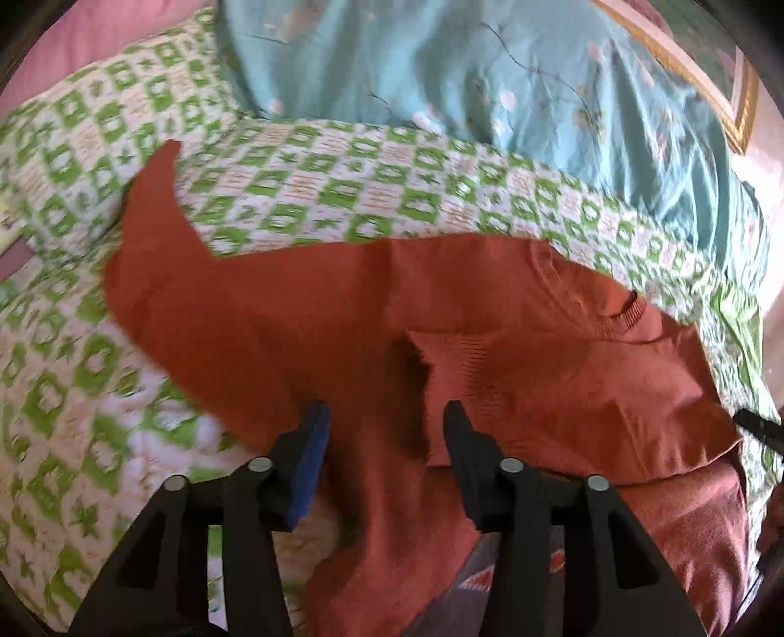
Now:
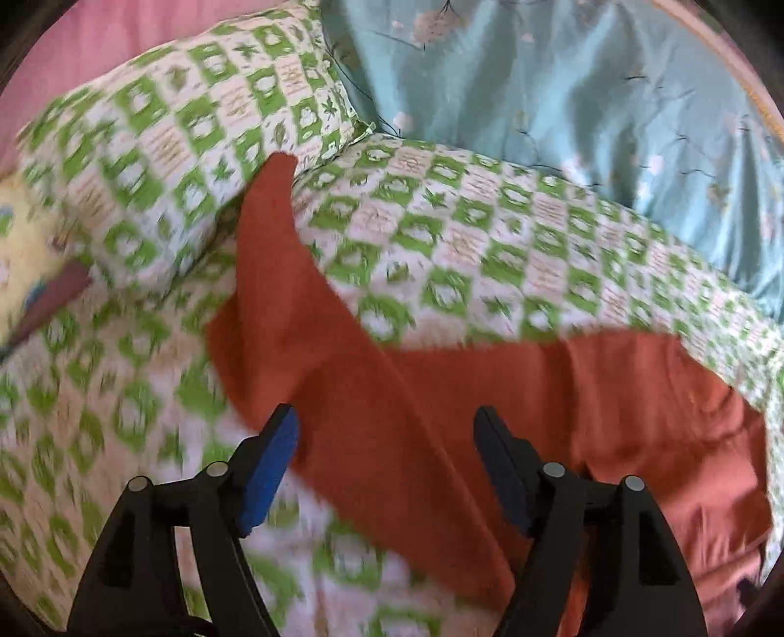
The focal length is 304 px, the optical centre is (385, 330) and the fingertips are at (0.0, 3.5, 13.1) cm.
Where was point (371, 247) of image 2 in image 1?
[229, 198]
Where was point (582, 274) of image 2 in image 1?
[419, 193]
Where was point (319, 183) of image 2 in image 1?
[201, 161]
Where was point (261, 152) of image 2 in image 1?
[155, 141]
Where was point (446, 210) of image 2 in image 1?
[295, 164]
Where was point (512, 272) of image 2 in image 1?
[346, 198]
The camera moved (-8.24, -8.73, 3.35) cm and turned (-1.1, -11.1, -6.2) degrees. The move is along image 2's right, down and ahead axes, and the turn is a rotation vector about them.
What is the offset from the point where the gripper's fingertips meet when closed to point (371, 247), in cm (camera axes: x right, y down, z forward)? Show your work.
Match in image 1: (229, 198)
Lens distortion: too large to triangulate
Estimated depth ≈ 25.9 cm
Right of the camera = (x − centre x) × depth / focal length = (371 − 385) × 25.9 / 304 = -1.2 cm
Down from the camera = (y − centre y) × depth / focal length = (247 − 330) × 25.9 / 304 = -7.1 cm
Offset = (right, down, depth) − fingertips = (-1.2, -7.1, 25.9) − (0.0, 3.5, 13.1) = (-1.2, -10.6, 12.8) cm
Would closing now pinch that exact spot? no
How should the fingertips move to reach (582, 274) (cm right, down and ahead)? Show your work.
Match in image 1: (419, 193)
Lens distortion: large, but it has little effect on this depth
Corrected for the turn = (419, 193) rotated by (1.1, 11.1, 6.2) degrees = (497, 187)
Parallax in y = 187 − 274 = -87 px
Pixels from centre = 187 − 330 = -143 px
Depth = (focal length × move down − pixels from centre × move ahead) / parallax = (304 × (-8.73) − (-143) × 3.35) / (-87) = (-2653.92 − (-479.05)) / (-87) = -2174.87 / (-87) = 25.0 cm
Right of the camera ≈ 19.4 cm
Down from the camera ≈ -5.5 cm
Offset = (right, down, depth) − fingertips = (19.4, -5.5, 25.0) − (0.0, 3.5, 13.1) = (19.4, -9.0, 11.9) cm
Would closing now pinch that exact spot? no
